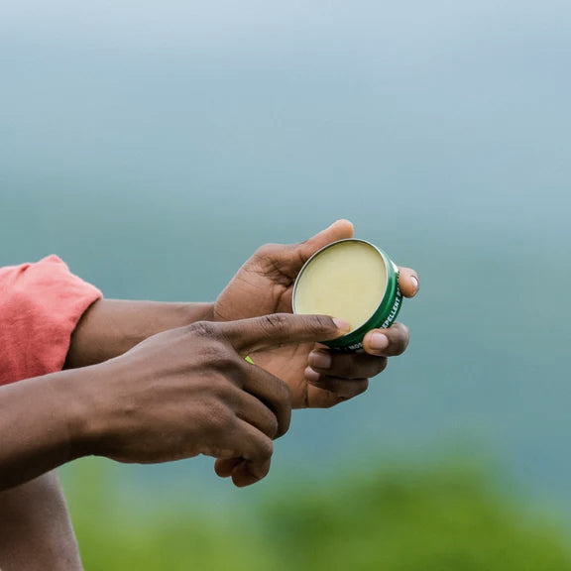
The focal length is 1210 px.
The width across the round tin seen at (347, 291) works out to 7 cm.
